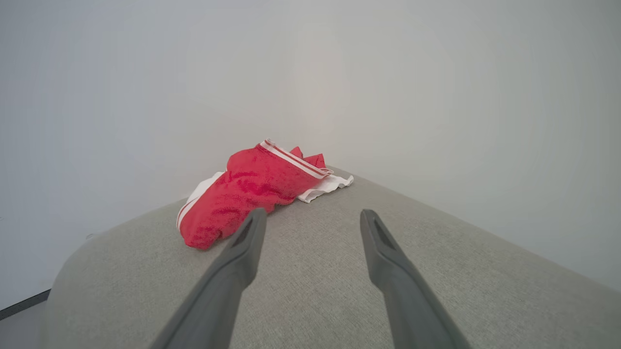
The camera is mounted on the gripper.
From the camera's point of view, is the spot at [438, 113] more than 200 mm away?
yes

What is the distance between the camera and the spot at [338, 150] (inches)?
roughly 26.9 in

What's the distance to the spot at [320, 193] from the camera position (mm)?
roughly 417 mm

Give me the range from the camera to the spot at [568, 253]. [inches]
roughly 13.9 in

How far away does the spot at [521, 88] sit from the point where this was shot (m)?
roughly 0.337 m

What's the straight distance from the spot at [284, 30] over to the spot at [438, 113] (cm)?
roughly 51.4 cm

